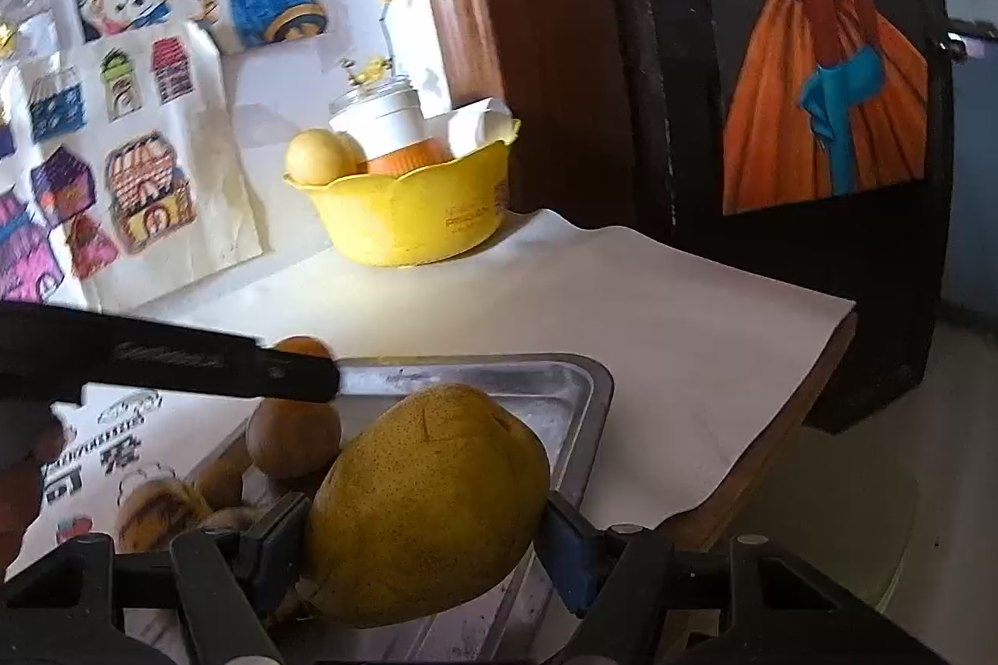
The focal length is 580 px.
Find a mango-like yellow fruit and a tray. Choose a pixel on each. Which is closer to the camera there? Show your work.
Mango-like yellow fruit: pixel (430, 503), depth: about 11.1 cm
Tray: pixel (560, 395), depth: about 28.3 cm
Comparison: 11.1 < 28.3
Answer: mango-like yellow fruit
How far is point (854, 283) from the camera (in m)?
0.829
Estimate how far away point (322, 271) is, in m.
0.552
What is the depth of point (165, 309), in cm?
52.6
